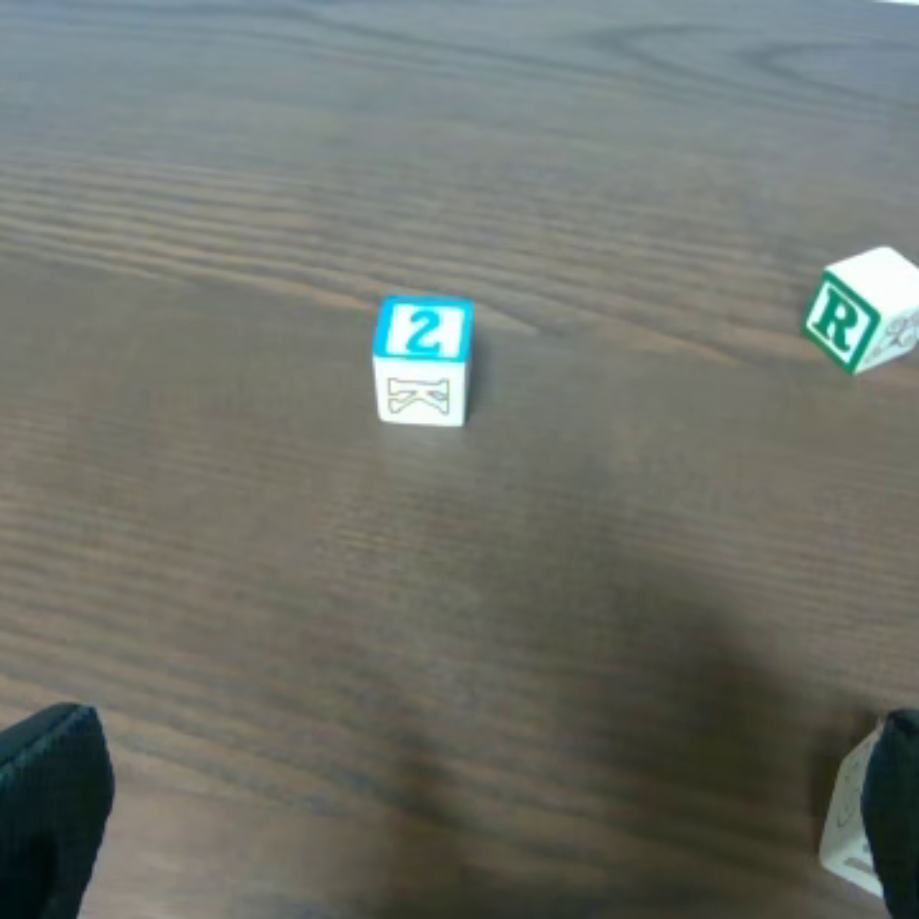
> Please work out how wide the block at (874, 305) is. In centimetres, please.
4.4
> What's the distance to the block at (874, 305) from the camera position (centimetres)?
28.1
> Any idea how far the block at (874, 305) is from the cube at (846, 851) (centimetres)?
17.7
